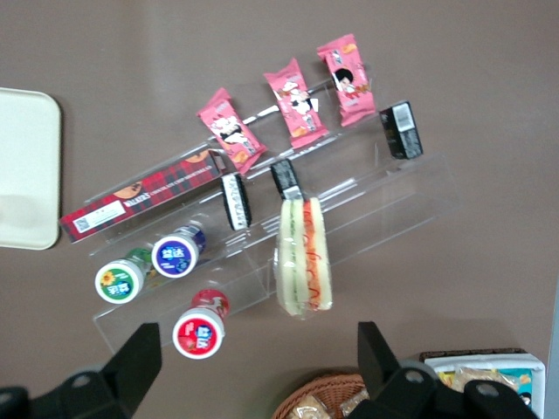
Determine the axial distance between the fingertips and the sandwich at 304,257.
0.222 metres
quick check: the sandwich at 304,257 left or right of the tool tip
right
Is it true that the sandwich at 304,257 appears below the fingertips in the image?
no
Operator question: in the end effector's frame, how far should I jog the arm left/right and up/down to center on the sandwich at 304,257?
0.032 metres right and 0.028 metres down
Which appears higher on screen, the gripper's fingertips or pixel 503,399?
the gripper's fingertips
